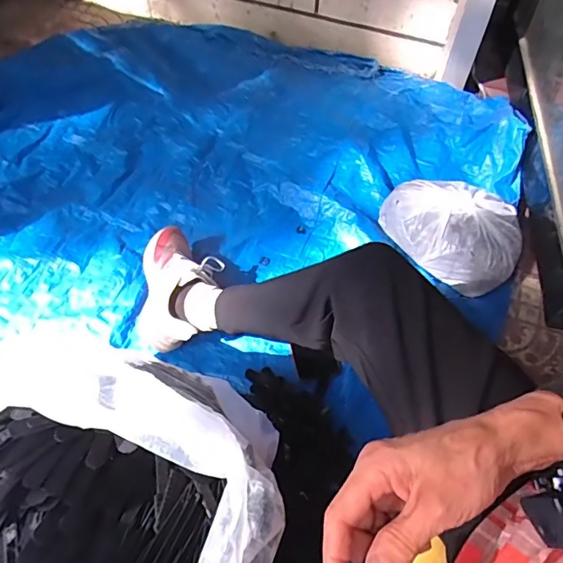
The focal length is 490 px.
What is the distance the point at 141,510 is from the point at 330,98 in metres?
1.081

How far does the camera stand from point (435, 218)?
922 mm

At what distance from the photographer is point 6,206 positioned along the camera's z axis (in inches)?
41.47

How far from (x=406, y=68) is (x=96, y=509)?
4.087ft

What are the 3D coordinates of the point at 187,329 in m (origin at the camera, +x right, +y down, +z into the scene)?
(-0.156, 0.080, 0.807)

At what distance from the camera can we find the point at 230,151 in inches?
44.61

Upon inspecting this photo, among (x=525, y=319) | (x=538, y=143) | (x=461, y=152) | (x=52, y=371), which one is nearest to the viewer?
(x=52, y=371)

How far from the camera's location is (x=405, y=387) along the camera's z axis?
1.684ft

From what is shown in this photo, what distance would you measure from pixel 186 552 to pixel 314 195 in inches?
30.04

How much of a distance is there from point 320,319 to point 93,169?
759 mm

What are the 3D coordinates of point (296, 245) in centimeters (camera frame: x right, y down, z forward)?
(3.0, -7.5, 101.2)

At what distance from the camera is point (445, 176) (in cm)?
113.6

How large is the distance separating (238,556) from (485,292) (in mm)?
708

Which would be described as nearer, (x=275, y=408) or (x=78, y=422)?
(x=78, y=422)

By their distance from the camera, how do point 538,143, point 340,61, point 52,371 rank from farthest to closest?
point 340,61, point 538,143, point 52,371

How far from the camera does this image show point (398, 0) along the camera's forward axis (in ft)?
3.855

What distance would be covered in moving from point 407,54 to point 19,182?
0.998 metres

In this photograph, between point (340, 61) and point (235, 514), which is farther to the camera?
point (340, 61)

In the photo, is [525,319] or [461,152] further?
[461,152]

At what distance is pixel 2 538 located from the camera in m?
0.414

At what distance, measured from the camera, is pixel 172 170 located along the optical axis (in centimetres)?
110.2

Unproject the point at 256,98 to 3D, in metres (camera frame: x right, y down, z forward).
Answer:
(-0.063, -0.462, 1.229)

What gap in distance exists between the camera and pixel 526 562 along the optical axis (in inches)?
12.84
